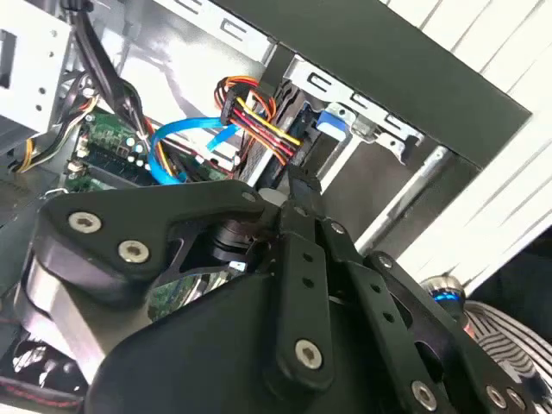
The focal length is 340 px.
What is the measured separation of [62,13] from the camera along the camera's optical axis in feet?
0.591

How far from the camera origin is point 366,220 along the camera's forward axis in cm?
23.2

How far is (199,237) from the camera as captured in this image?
0.349 feet

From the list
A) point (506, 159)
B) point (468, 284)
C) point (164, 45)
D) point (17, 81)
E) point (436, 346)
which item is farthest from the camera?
point (468, 284)

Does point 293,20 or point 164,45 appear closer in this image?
point 293,20

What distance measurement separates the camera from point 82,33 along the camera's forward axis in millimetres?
188

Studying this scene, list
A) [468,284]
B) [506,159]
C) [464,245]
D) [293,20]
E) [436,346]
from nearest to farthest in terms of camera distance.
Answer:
[436,346] → [293,20] → [506,159] → [464,245] → [468,284]

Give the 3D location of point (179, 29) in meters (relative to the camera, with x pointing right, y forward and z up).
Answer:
(-0.084, 0.303, 0.157)

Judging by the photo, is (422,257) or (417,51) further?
(422,257)

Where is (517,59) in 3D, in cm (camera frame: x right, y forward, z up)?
(23.4, 32.6, 14.1)

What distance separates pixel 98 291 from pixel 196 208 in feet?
0.111

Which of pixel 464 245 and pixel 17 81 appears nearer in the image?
pixel 17 81

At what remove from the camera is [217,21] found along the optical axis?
0.151m

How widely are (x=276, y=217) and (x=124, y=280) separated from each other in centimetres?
6.0

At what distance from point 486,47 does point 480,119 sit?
0.206 metres

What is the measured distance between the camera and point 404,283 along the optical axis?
10.9 centimetres

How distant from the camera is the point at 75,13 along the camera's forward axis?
0.583ft

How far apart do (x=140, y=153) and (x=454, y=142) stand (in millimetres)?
281

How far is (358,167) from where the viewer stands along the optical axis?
31.6 cm

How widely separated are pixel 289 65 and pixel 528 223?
0.413 meters

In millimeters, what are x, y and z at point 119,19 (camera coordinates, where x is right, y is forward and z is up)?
(-113, 247, 136)

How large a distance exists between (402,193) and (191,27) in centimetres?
23.5

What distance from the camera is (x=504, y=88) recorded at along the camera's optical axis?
1.110 ft
